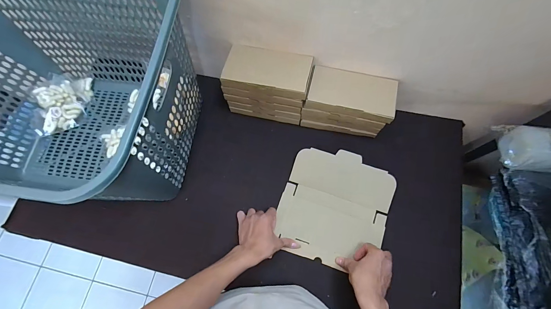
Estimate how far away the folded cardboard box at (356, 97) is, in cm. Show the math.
Edges: (309, 85), (396, 102)
Physical size ~ 20.9 cm
Size in pixels = sqrt((396 - 309)**2 + (102 - 85)**2) = 89 px
Focal length ~ 260 px
Depth = focal length * physical size / size in pixels = 260 * 20.9 / 89 = 61.1 cm
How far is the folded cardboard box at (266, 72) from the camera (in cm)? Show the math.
Edges: (225, 62), (309, 77)
Physical size ~ 20.4 cm
Size in pixels = sqrt((309 - 225)**2 + (77 - 62)**2) = 85 px
Depth = focal length * physical size / size in pixels = 260 * 20.4 / 85 = 62.4 cm
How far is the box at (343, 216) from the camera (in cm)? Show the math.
Edges: (352, 152), (312, 260)
Physical size ~ 28.0 cm
Size in pixels = sqrt((352 - 312)**2 + (260 - 152)**2) = 115 px
Depth = focal length * physical size / size in pixels = 260 * 28.0 / 115 = 63.3 cm
